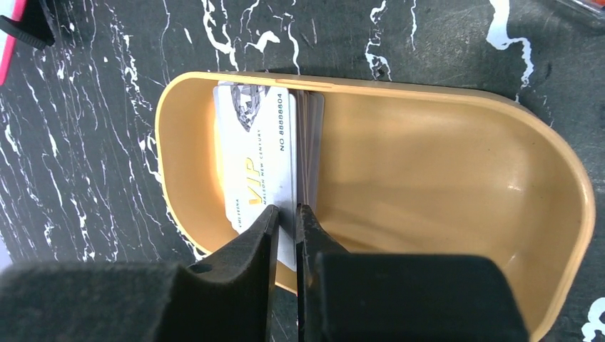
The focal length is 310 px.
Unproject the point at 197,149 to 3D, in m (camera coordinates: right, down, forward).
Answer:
(-0.065, -0.015, 0.191)

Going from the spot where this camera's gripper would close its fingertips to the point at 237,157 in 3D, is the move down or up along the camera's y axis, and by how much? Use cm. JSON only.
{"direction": "up", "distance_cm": 2.6}

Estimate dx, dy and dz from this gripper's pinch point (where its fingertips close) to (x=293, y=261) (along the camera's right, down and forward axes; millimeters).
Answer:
(3, 26, 7)

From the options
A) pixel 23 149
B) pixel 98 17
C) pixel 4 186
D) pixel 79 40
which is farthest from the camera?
pixel 4 186

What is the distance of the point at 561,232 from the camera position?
0.331ft

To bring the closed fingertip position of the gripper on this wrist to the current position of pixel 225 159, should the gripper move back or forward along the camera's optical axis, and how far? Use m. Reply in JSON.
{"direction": "forward", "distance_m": 0.020}

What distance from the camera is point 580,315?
0.13m

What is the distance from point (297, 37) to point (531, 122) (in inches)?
4.44

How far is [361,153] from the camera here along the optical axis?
6.02 inches

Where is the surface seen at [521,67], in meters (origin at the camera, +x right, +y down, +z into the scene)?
(0.082, -0.040, 0.116)

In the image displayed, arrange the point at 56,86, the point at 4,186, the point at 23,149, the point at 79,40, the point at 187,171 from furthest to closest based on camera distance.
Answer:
the point at 4,186
the point at 23,149
the point at 56,86
the point at 79,40
the point at 187,171

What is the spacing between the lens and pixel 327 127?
0.520 feet

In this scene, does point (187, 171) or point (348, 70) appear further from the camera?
point (187, 171)

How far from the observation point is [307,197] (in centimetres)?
15.8

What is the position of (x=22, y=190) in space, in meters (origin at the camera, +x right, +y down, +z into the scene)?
(-0.413, 0.024, 0.450)

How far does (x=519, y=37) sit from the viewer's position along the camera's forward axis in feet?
0.37

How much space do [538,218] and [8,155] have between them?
0.60 metres

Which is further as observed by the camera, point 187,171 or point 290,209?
point 187,171

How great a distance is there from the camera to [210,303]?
0.05m

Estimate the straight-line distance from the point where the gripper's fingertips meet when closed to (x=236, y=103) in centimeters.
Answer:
5.8

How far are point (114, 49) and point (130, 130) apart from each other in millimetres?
64

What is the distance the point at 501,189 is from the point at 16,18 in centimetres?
36.0

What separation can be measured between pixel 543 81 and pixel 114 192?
344 mm

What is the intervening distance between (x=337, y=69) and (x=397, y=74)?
0.03 m

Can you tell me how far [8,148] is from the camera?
42.7cm

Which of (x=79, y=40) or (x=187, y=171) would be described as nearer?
(x=187, y=171)

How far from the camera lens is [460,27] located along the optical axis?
4.79 inches
